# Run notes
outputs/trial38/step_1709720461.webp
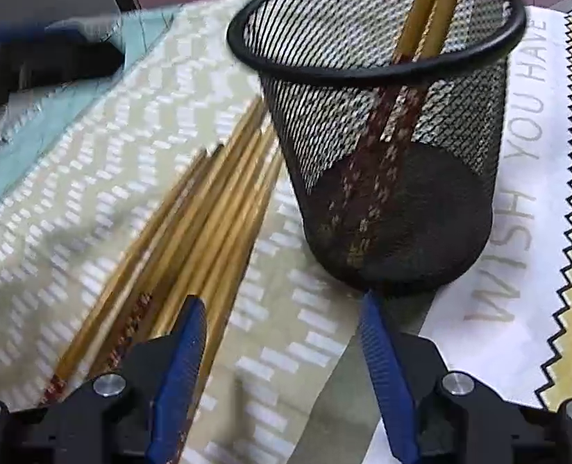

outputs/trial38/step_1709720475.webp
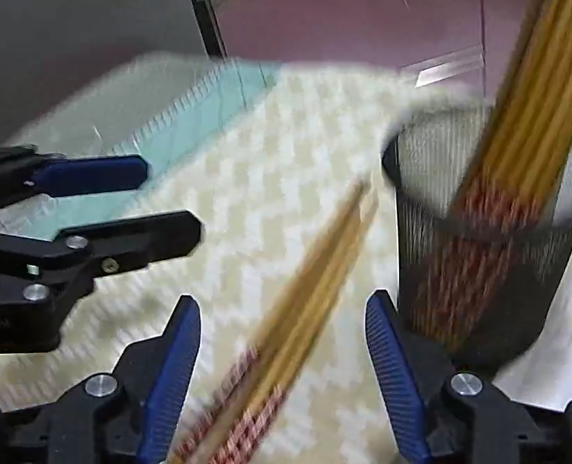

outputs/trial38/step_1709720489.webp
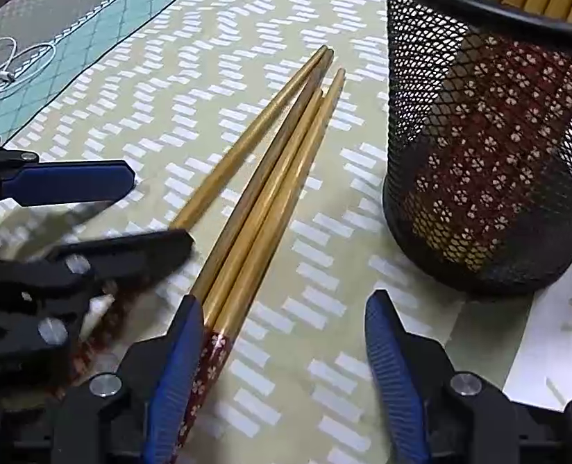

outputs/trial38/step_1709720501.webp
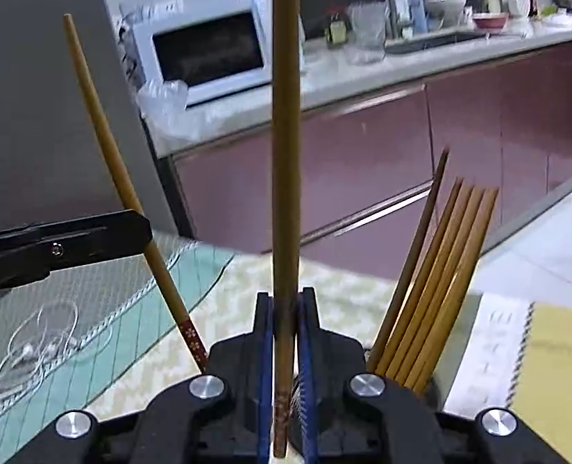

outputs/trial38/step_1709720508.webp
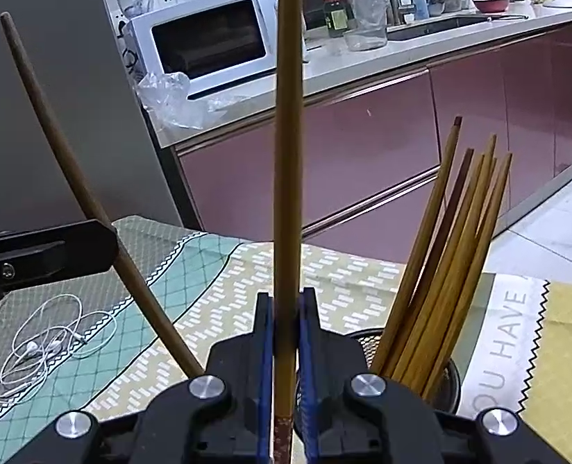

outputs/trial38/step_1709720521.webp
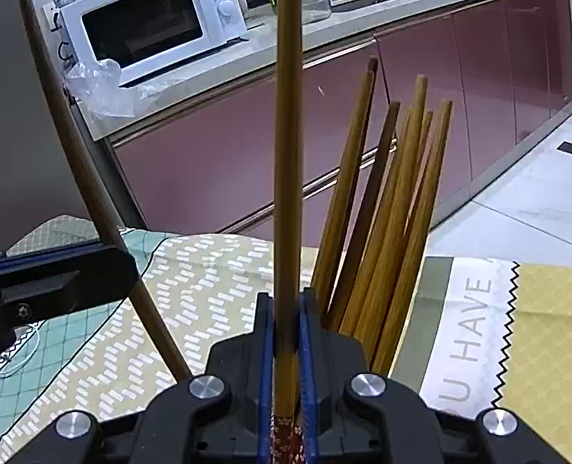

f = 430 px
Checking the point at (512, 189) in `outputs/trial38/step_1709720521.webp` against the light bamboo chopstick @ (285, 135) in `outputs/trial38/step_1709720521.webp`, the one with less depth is the light bamboo chopstick @ (285, 135) in `outputs/trial38/step_1709720521.webp`.
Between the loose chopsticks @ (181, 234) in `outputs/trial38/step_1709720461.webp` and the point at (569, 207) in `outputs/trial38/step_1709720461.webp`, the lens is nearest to the point at (569, 207) in `outputs/trial38/step_1709720461.webp`.
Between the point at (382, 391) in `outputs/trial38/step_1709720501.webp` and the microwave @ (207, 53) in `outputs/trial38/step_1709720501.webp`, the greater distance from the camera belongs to the microwave @ (207, 53) in `outputs/trial38/step_1709720501.webp`.
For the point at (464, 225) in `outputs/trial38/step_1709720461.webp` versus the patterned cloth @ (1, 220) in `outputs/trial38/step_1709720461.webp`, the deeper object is the patterned cloth @ (1, 220) in `outputs/trial38/step_1709720461.webp`.
